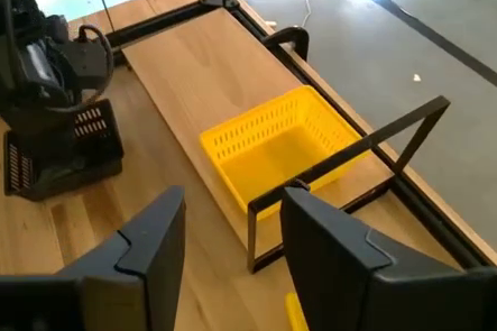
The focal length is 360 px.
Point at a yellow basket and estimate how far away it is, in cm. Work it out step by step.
Pixel: (267, 145)
Endpoints: (220, 174), (329, 105)
Apparent size = sqrt((329 - 220)**2 + (174 - 105)**2) = 129 px
True size ~ 15.7 cm
Distance from the camera = focal length * true size / apparent size = 360 * 15.7 / 129 = 43.8 cm
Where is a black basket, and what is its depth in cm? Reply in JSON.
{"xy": [38, 180], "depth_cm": 48.3}
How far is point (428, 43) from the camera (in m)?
1.872
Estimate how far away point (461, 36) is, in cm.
187.5
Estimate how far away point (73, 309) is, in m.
0.035
